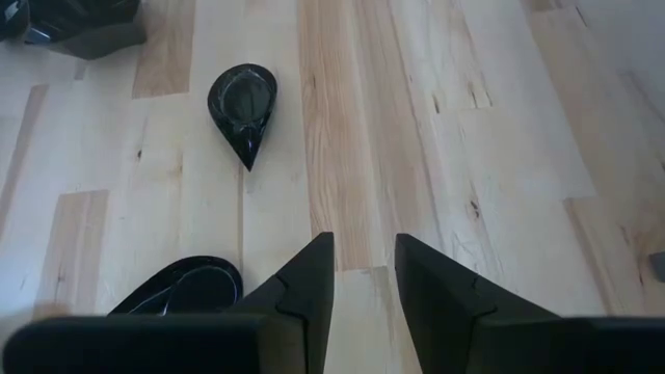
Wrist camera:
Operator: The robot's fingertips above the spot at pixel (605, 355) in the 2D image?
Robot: yes
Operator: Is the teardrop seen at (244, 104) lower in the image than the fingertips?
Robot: no
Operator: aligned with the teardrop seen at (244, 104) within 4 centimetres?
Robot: no
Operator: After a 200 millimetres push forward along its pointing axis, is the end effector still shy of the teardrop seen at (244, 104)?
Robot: no
